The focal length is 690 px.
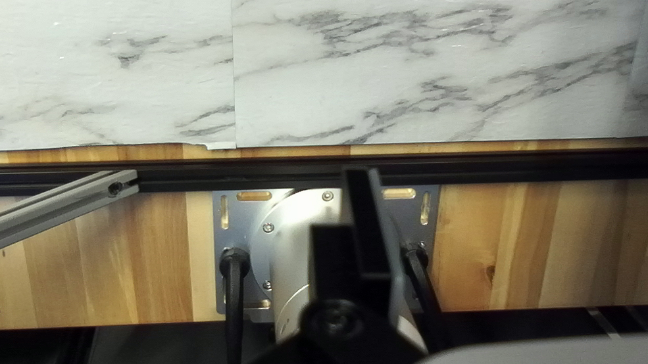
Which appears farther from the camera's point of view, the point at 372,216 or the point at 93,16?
the point at 93,16

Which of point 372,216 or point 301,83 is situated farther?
point 301,83

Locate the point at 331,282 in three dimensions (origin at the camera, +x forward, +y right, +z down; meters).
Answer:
(0.120, 0.001, 0.017)

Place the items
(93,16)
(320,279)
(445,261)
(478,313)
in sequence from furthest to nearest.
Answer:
(478,313) > (445,261) > (93,16) > (320,279)

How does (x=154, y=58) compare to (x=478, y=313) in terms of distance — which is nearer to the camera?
(x=154, y=58)

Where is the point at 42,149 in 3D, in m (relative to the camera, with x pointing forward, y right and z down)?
(0.519, -0.216, -0.025)

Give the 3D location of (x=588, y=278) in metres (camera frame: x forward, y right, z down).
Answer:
(0.641, 0.237, 0.087)

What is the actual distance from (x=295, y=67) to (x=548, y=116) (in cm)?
20.6

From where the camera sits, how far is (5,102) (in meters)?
0.500

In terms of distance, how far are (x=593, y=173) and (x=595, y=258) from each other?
0.095 metres

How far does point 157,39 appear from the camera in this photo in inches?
19.50

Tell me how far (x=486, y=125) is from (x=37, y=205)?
34.3 cm

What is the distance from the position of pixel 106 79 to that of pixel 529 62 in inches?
12.52

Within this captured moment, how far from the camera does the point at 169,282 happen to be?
59.0 cm

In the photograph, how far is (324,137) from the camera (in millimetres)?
544

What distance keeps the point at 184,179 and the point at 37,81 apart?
0.130 meters

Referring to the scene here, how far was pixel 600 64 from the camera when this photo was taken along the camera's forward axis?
54.6 centimetres

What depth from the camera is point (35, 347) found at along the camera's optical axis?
1009mm

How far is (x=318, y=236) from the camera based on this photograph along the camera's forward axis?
134 millimetres

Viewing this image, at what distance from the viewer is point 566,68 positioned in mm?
544

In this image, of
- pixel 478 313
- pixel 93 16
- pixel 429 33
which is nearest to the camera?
pixel 93 16

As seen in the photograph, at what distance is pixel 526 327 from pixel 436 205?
177 mm

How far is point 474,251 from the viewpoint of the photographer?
0.612 meters
